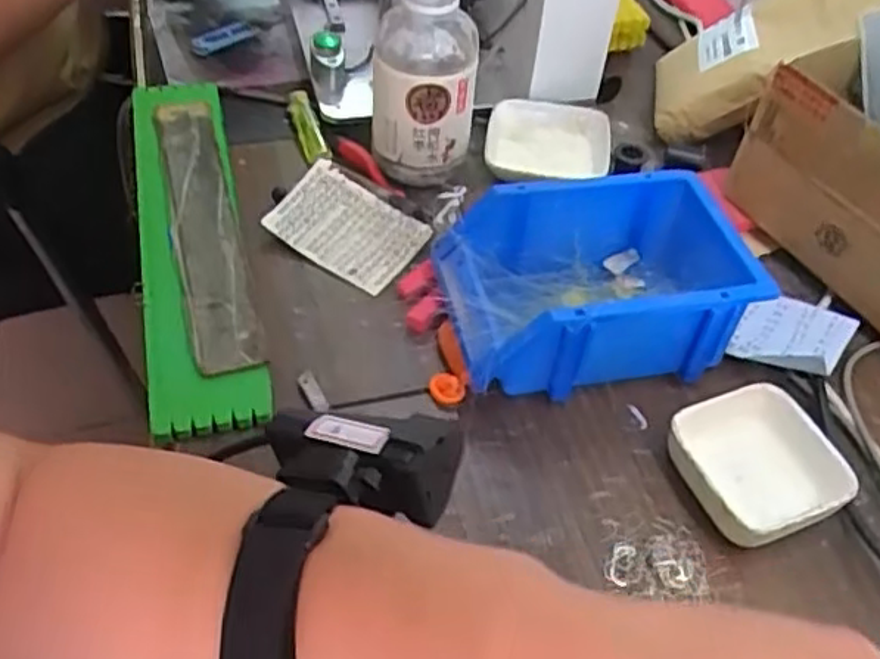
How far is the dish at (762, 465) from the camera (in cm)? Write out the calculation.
Opposite edges: (715, 397), (806, 528)
Real span: about 9.0 cm
Span in the image = sqrt((806 - 715)^2 + (528 - 397)^2) = 160 px
Focal length: about 830 px
Depth = focal length * real span / span in the image = 830 * 9.0 / 160 = 46.7 cm
